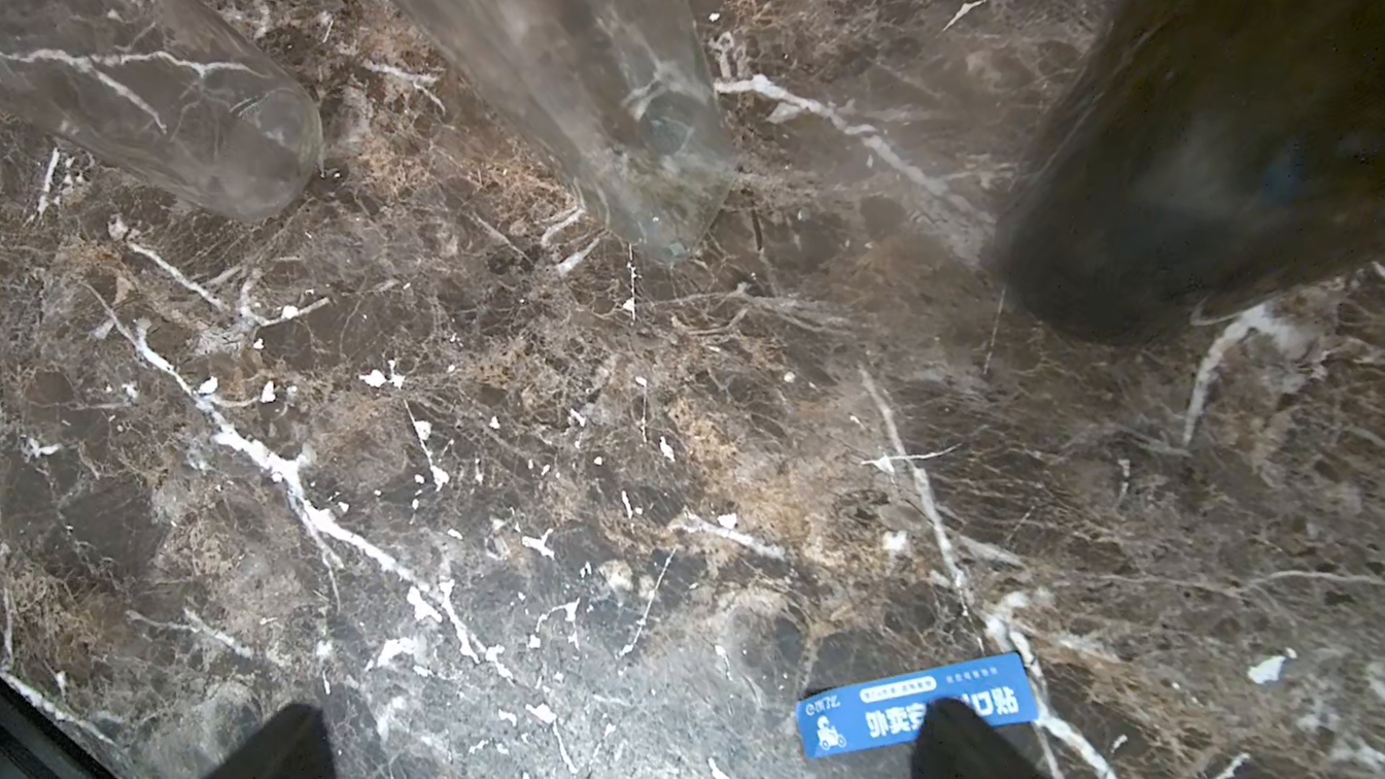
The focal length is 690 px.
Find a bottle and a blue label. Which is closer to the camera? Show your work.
Bottle: pixel (1342, 79), depth ≈ 10.6 cm
Blue label: pixel (868, 715), depth ≈ 24.8 cm
Compare the depths: 10.6 < 24.8
Closer: bottle
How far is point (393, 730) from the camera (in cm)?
30.0
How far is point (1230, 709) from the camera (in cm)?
21.9
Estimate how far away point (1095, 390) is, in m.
0.244
